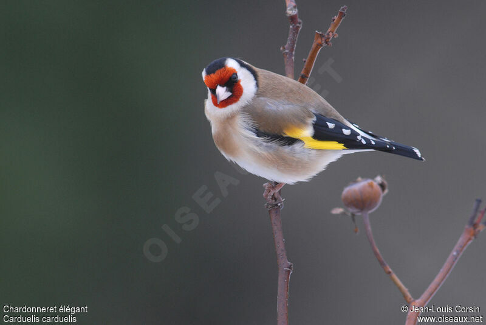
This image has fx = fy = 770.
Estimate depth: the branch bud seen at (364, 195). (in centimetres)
37.0 centimetres
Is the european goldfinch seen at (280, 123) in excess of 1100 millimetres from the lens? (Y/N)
N
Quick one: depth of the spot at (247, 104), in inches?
16.9 inches
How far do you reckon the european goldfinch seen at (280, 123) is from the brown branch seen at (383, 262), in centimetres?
13.1 centimetres
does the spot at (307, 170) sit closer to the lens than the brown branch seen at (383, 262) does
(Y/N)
N
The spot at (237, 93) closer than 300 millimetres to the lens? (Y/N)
N
